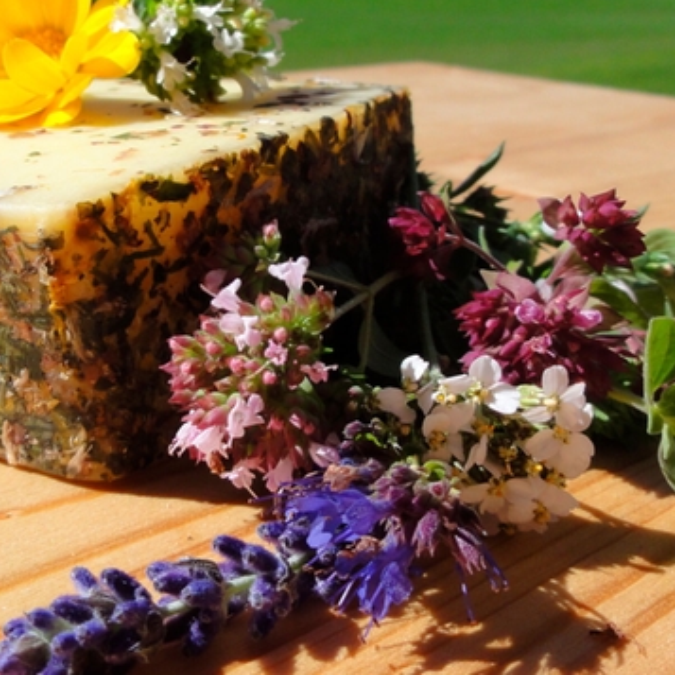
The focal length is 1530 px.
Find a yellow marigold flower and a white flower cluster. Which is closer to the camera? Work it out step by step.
Yellow marigold flower: at (2, 23), depth ≈ 30.5 cm
White flower cluster: at (498, 437), depth ≈ 23.0 cm
Comparison: 23.0 < 30.5
Answer: white flower cluster
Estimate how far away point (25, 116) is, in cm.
29.6
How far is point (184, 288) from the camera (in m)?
0.26
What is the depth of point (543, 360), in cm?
23.5
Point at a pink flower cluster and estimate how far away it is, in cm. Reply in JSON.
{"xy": [254, 380], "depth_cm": 22.5}
